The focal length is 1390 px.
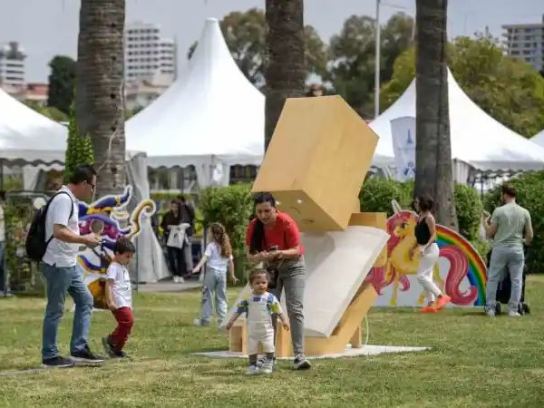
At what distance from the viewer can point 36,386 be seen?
37.7ft

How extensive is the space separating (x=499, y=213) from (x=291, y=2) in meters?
7.04

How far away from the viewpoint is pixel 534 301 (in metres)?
21.6

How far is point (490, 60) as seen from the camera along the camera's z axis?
228ft

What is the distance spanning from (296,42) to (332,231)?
397 inches

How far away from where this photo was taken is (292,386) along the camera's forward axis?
11322 millimetres

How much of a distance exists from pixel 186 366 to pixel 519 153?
24340 mm

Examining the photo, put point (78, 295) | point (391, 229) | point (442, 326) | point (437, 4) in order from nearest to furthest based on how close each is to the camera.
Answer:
point (78, 295), point (442, 326), point (391, 229), point (437, 4)

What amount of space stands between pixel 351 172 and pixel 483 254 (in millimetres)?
10053

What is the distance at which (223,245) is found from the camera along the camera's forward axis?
17807mm

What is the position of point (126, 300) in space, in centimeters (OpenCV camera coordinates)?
(-142, 94, 1355)

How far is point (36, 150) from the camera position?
25.4 m

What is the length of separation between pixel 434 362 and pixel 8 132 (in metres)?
14.4

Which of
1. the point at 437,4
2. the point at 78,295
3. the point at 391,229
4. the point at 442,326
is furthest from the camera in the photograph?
the point at 437,4

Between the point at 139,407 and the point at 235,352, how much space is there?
3843 millimetres

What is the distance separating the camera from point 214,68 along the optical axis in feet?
114

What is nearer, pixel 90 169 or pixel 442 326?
pixel 90 169

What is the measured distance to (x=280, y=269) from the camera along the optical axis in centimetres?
1275

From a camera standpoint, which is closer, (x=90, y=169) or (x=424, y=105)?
(x=90, y=169)

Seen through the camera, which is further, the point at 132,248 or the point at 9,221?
the point at 9,221

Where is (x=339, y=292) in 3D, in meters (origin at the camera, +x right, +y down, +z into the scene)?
(0.68, 0.89, 13.99)

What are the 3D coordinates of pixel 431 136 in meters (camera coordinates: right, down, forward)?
(2.93, -1.24, 25.62)

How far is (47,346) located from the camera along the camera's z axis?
41.7 ft
